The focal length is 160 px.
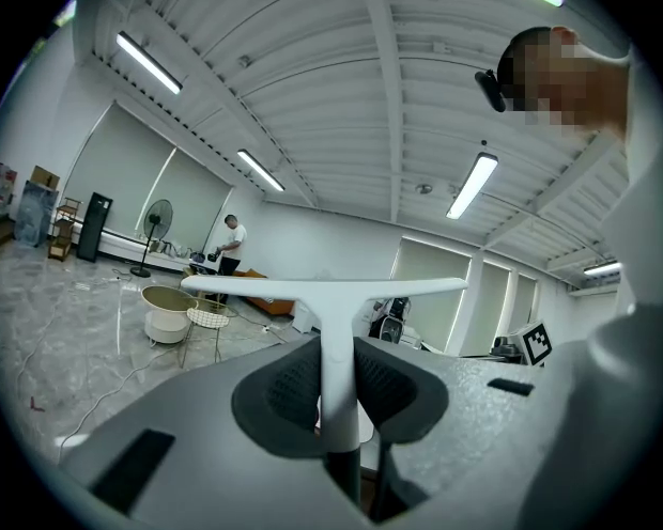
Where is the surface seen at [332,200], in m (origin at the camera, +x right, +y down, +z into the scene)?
(0.011, -1.456, 3.463)

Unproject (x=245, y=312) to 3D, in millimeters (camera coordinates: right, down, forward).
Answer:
(-1619, 905, 2782)

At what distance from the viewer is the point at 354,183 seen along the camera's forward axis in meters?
2.534

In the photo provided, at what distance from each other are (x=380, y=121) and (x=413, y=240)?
7.845 ft

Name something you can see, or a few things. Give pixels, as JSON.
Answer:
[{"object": "squeegee", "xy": [327, 295]}]

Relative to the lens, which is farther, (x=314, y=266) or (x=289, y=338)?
(x=314, y=266)

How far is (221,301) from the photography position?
2.456m

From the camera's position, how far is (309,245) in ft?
12.046

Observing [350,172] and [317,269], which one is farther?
[317,269]

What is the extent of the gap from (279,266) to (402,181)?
3126mm

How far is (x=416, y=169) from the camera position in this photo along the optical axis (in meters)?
1.706

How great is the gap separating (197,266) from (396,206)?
3.453m

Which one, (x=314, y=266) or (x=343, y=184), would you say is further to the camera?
(x=314, y=266)

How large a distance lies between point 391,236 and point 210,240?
14.203 ft

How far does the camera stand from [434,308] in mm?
2799

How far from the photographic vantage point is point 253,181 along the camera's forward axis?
12.302 feet

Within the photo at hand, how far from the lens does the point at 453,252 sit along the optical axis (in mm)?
2815

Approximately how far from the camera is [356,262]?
328.2cm
